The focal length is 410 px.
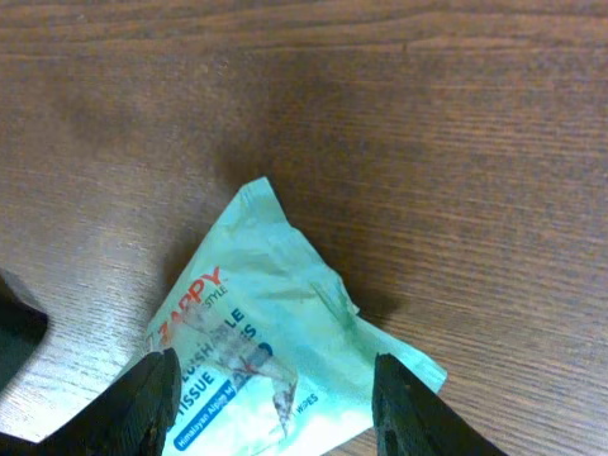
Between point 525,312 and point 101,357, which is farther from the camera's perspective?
point 101,357

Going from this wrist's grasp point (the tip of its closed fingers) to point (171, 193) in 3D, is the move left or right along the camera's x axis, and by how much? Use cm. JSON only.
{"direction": "left", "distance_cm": 4.4}

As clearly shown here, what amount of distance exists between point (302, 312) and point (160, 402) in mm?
49

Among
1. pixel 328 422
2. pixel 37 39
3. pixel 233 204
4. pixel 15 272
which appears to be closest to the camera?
pixel 328 422

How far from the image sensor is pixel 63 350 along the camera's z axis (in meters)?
0.20

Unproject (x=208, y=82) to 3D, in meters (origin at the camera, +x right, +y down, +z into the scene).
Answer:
(-0.035, -0.053, 0.148)

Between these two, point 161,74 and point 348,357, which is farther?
point 161,74

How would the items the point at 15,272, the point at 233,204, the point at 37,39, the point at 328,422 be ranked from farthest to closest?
the point at 15,272
the point at 37,39
the point at 233,204
the point at 328,422

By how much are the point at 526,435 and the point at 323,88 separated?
0.387 feet

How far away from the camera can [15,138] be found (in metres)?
0.19

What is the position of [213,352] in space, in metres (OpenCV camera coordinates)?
(-0.027, 0.037, 0.119)

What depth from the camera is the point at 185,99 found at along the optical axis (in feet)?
0.50

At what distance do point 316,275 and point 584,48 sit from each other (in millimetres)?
91

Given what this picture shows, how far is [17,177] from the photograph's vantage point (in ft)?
0.64

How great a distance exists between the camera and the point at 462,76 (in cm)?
11.8

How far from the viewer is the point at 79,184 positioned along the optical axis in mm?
179

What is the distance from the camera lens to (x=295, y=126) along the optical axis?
0.451ft

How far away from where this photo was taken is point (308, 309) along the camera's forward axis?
12.3 centimetres

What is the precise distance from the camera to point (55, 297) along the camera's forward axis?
0.19 meters

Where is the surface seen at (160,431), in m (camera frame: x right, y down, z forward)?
(-0.032, 0.045, 0.089)

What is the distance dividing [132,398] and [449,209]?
0.315ft

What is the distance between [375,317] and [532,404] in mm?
48

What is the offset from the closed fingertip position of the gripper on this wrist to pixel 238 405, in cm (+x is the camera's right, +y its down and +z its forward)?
(-1.0, 1.7, 2.3)

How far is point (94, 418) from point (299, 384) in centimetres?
6.6

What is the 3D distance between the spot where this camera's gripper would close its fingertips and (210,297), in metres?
0.04

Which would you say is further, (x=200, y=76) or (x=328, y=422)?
(x=200, y=76)

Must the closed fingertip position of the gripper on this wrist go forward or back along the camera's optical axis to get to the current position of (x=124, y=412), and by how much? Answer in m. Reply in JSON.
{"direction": "back", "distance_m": 0.027}
